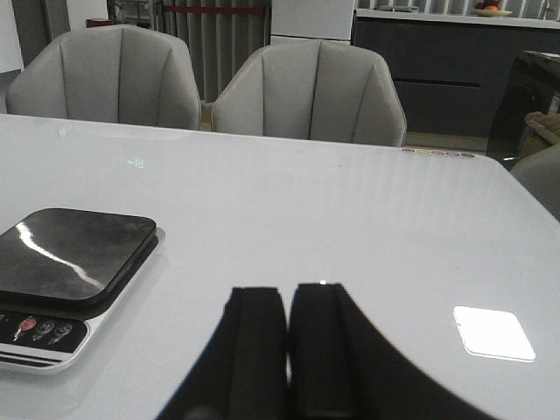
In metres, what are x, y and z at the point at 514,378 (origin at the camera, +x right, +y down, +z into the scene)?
(0.189, 0.142, 0.346)

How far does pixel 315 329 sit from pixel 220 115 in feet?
3.38

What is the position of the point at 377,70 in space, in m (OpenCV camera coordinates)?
(0.250, -0.322, 1.079)

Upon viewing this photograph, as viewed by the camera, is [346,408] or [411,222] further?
[411,222]

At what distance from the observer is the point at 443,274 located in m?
0.47

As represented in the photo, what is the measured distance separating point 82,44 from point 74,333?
1047mm

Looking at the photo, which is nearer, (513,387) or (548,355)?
(513,387)

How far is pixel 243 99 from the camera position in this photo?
111.5 centimetres

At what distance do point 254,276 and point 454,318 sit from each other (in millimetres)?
197

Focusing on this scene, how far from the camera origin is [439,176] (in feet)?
2.42

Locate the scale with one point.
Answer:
(69,272)

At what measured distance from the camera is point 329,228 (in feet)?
1.80

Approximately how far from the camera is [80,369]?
12.85 inches

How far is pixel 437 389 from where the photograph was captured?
0.07 metres

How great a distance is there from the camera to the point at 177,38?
46.18 inches

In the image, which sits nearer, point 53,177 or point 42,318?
point 42,318

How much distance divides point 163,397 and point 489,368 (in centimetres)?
25.8

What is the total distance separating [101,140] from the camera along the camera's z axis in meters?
0.81
